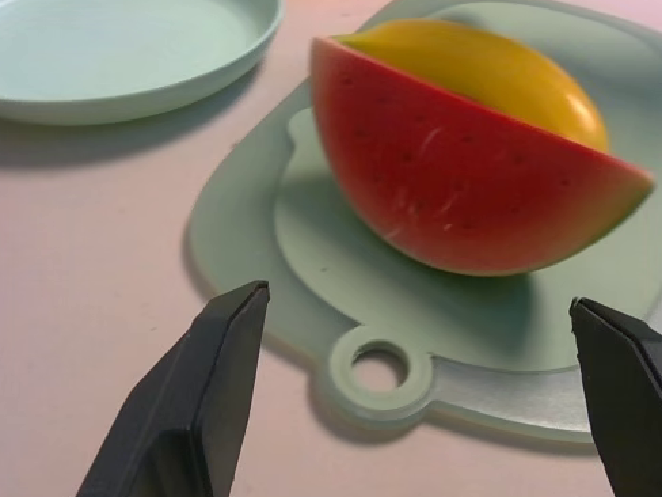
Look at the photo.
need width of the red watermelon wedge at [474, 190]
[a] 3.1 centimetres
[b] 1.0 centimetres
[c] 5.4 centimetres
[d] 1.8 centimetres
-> [c] 5.4 centimetres
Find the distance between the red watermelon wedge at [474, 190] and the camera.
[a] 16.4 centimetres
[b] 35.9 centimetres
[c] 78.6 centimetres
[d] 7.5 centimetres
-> [a] 16.4 centimetres
